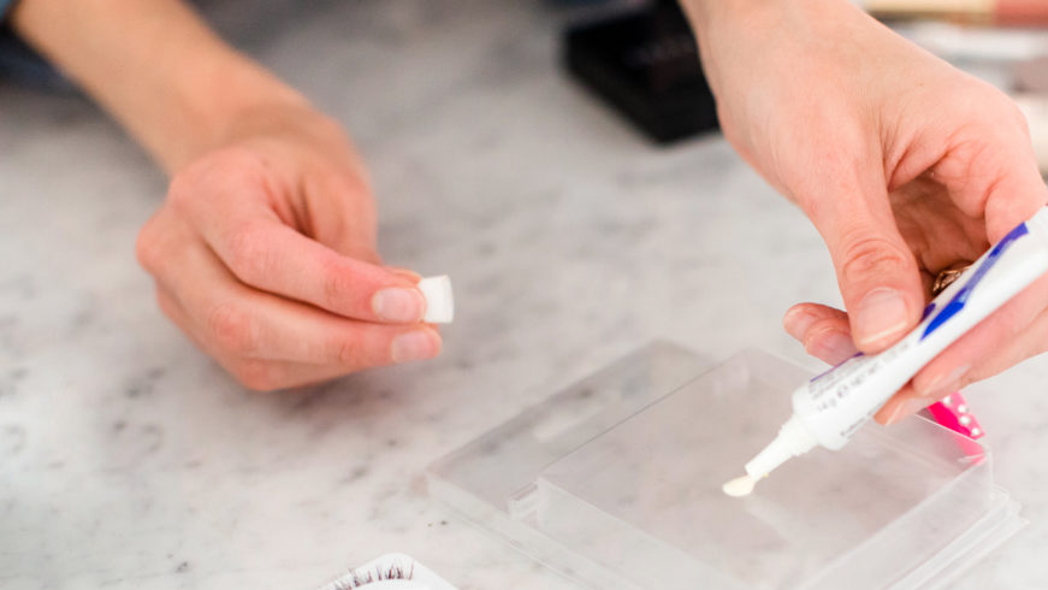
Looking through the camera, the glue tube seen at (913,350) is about 44.3 cm away.
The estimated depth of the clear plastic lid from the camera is 45.9 cm.
